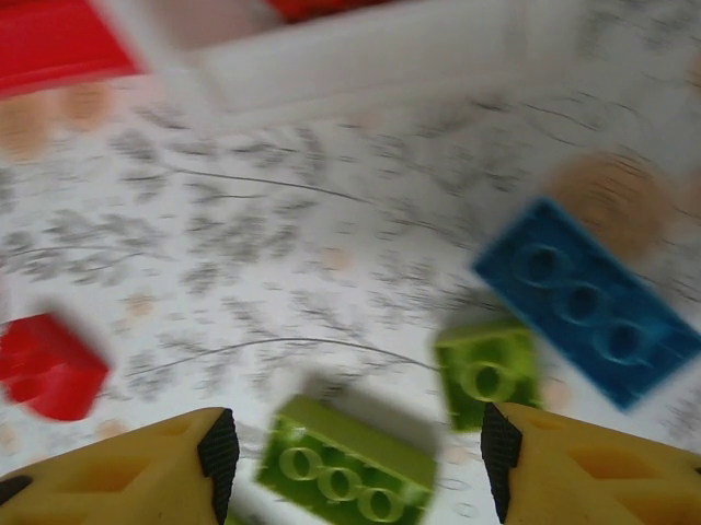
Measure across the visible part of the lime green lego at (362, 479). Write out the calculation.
Actual size ≈ 6.1 cm
Endpoints: (268, 435), (425, 509)
Size in the image = √((425 − 268)² + (509 − 435)²) = 174 px
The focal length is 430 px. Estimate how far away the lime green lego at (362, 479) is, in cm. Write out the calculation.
Distance from the camera = focal length × actual size / size in the image = 430 × 6.1 / 174 = 15.1 cm
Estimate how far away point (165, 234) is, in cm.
18.9
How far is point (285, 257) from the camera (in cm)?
17.5
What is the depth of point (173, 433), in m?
0.08
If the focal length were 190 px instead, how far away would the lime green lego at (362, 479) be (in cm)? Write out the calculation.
Distance from the camera = focal length × actual size / size in the image = 190 × 6.1 / 174 = 6.7 cm
